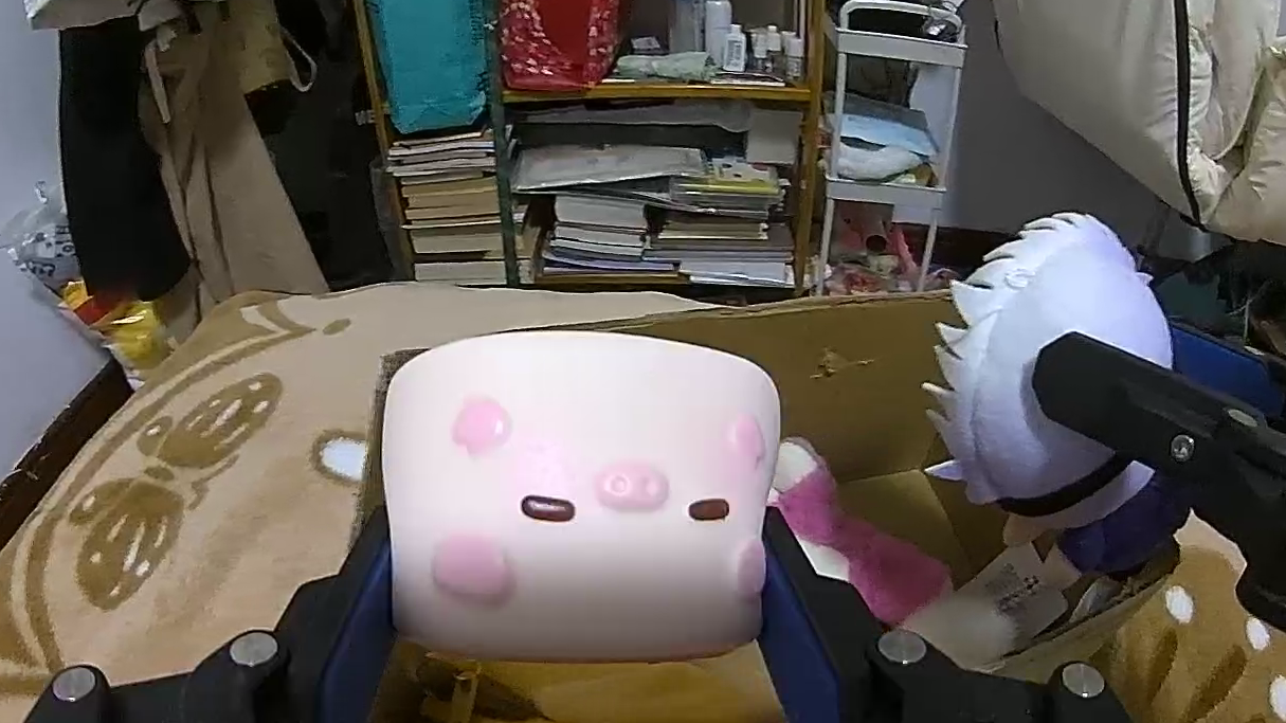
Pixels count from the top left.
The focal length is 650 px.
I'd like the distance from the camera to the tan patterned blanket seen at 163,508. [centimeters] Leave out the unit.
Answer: 32.6
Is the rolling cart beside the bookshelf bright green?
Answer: No, it's white.
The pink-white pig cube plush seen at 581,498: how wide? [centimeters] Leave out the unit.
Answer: 6.2
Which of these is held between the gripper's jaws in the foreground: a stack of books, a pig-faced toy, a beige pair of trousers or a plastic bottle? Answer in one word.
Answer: Toy
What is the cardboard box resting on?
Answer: It is resting on a tan and brown patterned blanket.
